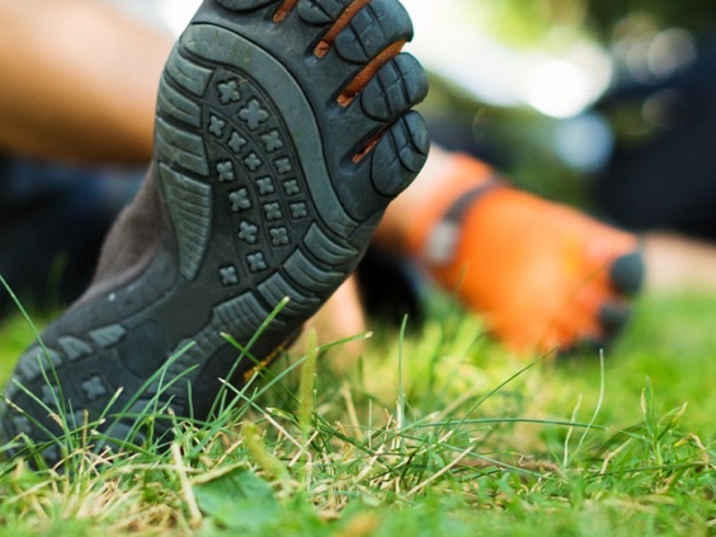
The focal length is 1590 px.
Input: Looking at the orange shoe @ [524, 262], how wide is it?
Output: Around 8.7 centimetres, I'd say.
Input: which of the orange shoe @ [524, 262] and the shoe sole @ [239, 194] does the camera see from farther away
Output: The orange shoe is further.
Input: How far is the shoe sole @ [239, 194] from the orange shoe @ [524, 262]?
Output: About 30.7 centimetres, straight-line.
